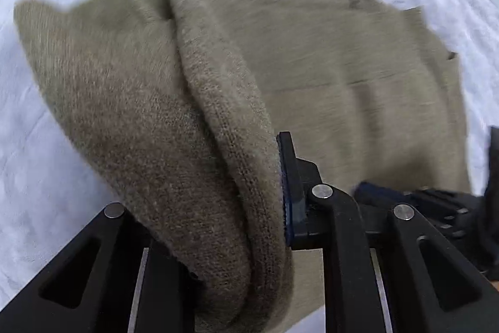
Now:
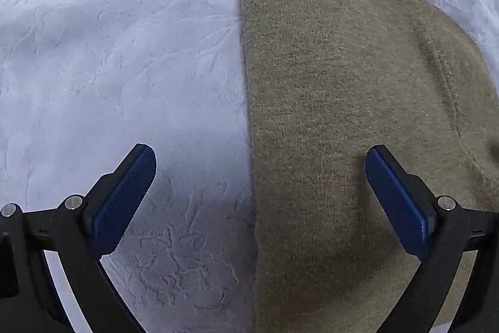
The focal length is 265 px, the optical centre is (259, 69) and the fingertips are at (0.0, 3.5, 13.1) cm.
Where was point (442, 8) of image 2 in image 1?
[434, 27]
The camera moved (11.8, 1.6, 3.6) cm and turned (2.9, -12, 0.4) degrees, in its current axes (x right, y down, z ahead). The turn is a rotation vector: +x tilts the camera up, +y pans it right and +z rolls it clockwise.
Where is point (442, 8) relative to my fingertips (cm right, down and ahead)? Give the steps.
Same point in image 1: (434, 27)
Lens distortion: too large to triangulate
Depth ≈ 22.7 cm
Right of the camera ≈ 19.4 cm
Down from the camera ≈ -6.5 cm
From the fingertips = (right, down, depth) - fingertips = (19.4, -6.5, 22.7) - (0.0, 3.5, 13.1) = (19.4, -10.0, 9.6) cm
Is that point where the fingertips would close? no
